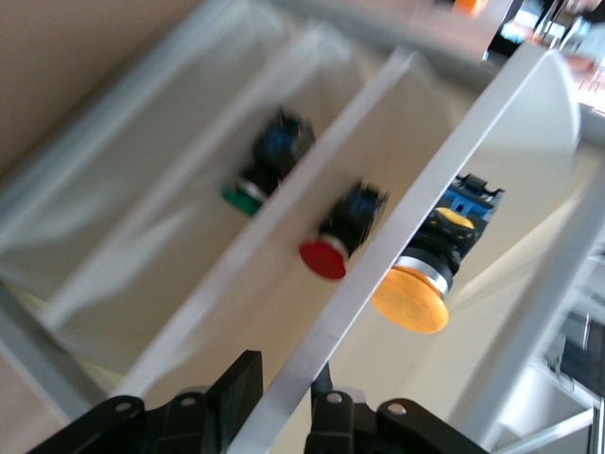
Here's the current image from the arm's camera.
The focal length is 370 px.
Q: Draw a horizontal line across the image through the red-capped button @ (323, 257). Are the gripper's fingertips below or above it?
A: Below.
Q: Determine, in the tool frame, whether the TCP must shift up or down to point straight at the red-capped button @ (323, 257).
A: Up.
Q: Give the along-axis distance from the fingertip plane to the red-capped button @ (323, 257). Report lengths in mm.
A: About 78 millimeters.
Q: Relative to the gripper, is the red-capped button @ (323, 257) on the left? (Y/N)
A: N.
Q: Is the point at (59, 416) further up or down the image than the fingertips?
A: Down.
